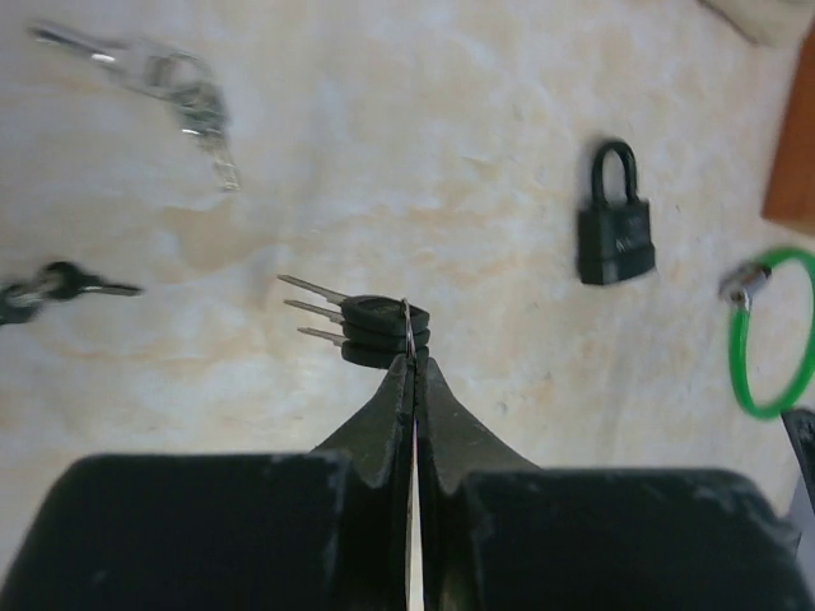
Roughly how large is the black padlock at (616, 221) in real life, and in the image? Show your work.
Real size ≈ 8.8 cm
Opposite edges: (616, 140), (616, 281)
Size in the image = 281 − 140 = 141 px
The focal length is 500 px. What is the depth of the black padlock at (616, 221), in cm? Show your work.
Distance from the camera = focal length × real size ÷ size in the image = 500 × 8.8 ÷ 141 = 31.2 cm
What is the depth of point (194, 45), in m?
0.184
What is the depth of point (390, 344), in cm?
16.8
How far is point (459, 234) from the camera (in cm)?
26.9
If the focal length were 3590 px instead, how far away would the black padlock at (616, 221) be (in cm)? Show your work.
Distance from the camera = focal length × real size ÷ size in the image = 3590 × 8.8 ÷ 141 = 224.1 cm
